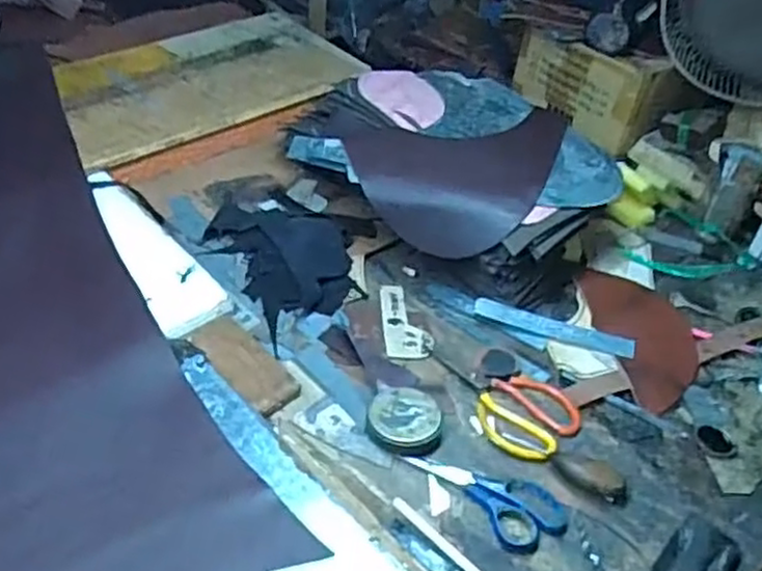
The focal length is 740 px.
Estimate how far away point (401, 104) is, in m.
1.060
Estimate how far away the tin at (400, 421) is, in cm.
75.0
